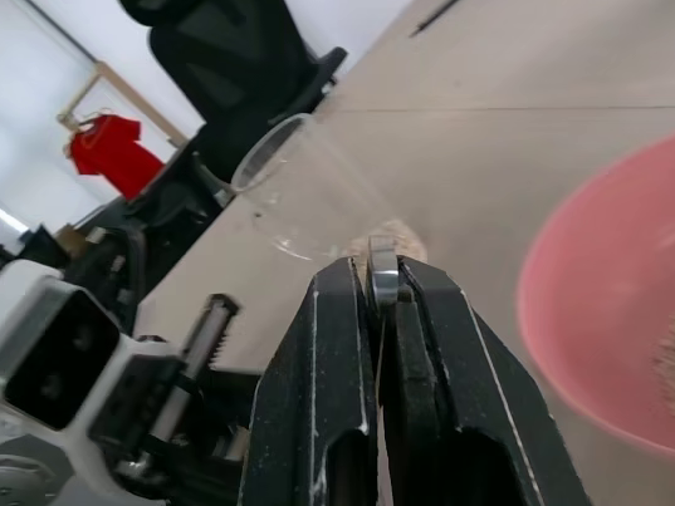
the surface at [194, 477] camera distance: 7.0 inches
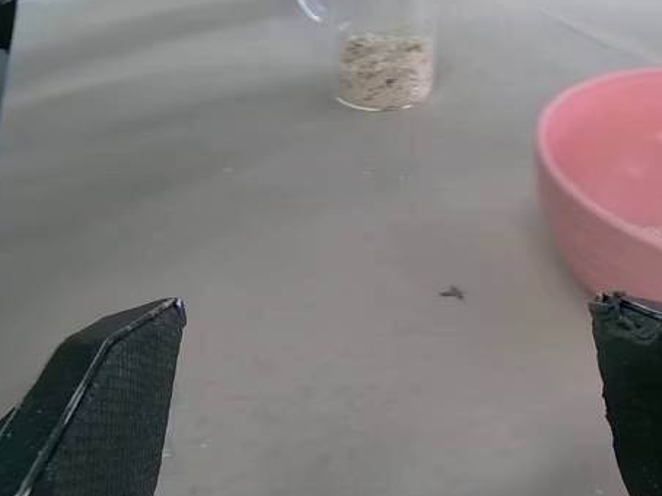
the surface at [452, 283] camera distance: 8.5 inches
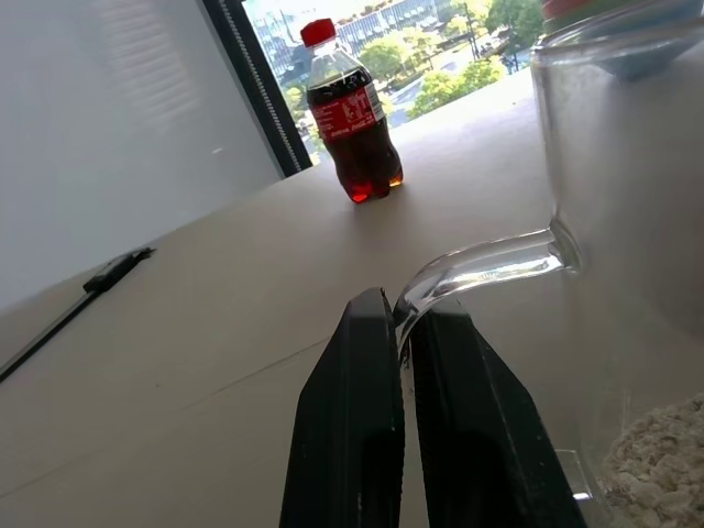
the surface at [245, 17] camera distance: 29.1 inches
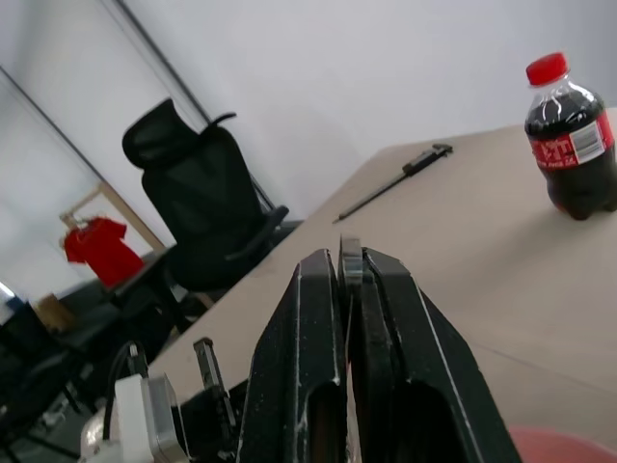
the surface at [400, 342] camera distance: 2.4 inches
